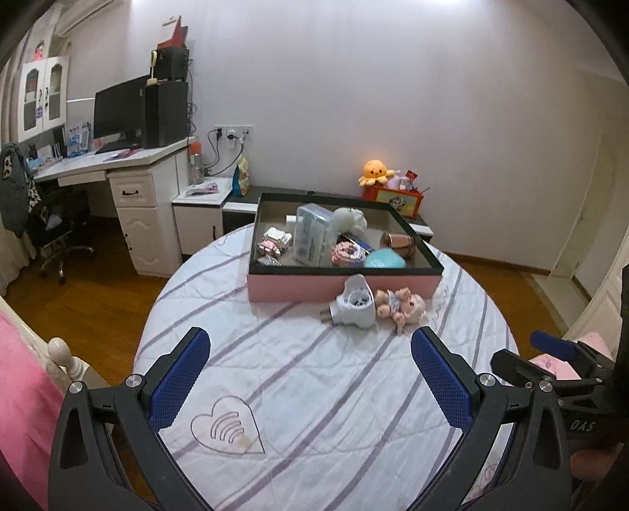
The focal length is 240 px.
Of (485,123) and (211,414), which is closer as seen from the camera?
(211,414)

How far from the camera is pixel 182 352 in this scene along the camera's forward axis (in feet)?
0.271

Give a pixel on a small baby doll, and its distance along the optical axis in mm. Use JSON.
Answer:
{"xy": [400, 307], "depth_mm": 302}

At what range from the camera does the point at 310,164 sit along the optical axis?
1.425 m

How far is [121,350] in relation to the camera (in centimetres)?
84.1

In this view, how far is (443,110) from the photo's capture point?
1163 mm

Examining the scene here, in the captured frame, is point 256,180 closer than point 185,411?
No

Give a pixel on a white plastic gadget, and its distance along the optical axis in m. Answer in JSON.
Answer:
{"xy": [354, 304], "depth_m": 0.295}

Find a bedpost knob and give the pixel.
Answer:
[59,349]

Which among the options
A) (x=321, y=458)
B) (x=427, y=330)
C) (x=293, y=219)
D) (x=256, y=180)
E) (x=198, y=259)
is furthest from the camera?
(x=256, y=180)

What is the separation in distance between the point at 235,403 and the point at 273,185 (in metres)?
1.454

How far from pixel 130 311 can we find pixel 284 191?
3.775ft

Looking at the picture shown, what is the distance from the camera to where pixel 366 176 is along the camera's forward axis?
52.10 inches

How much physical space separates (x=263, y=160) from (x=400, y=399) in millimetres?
1468

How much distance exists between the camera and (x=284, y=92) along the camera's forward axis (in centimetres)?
116.3

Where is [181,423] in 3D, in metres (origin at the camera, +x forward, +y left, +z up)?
(0.164, 0.119, -0.155)

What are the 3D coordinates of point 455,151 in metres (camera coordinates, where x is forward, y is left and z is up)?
(1.316, -0.999, 0.729)

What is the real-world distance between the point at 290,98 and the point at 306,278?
130.5 cm

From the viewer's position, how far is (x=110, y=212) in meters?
1.559

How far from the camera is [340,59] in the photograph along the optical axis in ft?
3.387
